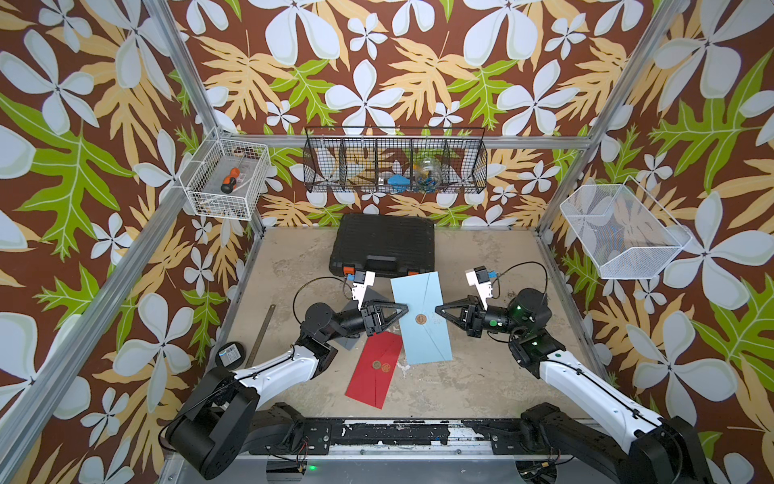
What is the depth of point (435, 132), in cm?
94.5
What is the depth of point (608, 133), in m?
0.913
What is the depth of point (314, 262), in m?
1.119
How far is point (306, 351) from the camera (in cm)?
62.1
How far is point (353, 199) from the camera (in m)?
1.160
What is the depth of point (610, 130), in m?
0.904
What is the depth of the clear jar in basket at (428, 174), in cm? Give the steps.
Edges: (428, 157), (428, 192)
Physical size ≈ 11.4 cm
Size in the image = 192 − 157 = 35 px
Focal length ≈ 300 px
Distance = focal length × physical size / size in the image = 300 × 11.4 / 35 = 97.7 cm
